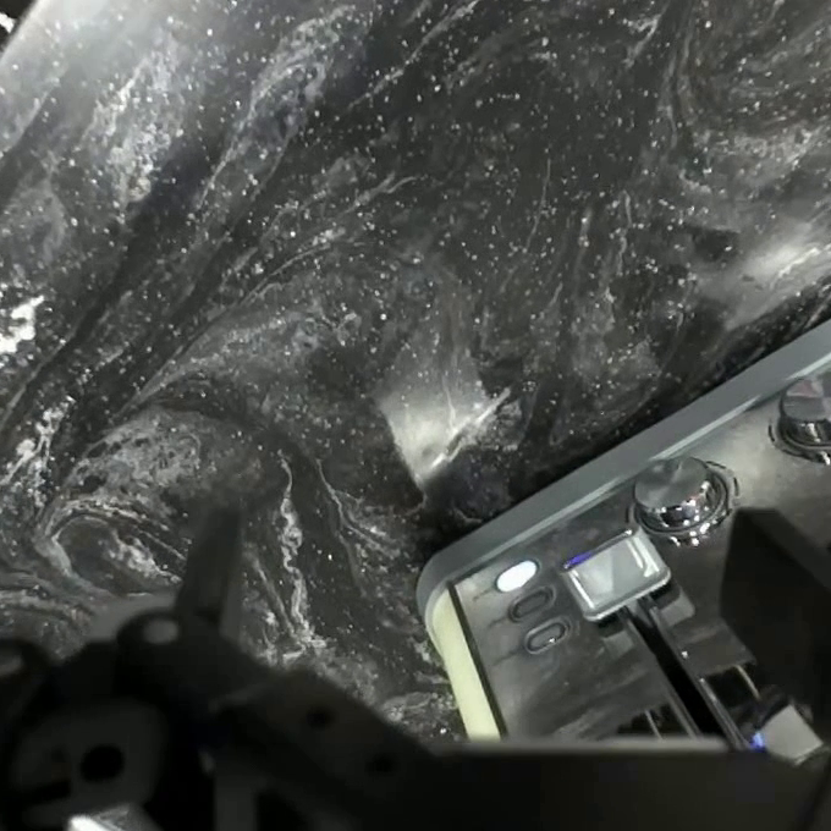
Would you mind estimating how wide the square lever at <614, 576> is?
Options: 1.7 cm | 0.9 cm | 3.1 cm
3.1 cm
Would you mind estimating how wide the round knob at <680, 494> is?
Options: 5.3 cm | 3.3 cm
3.3 cm
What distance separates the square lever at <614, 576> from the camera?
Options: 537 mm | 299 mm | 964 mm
299 mm
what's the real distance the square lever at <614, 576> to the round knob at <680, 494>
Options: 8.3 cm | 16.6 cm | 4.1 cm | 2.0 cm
4.1 cm
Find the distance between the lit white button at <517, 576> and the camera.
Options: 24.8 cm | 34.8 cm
34.8 cm
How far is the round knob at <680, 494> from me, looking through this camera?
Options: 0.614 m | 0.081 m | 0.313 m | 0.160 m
0.313 m
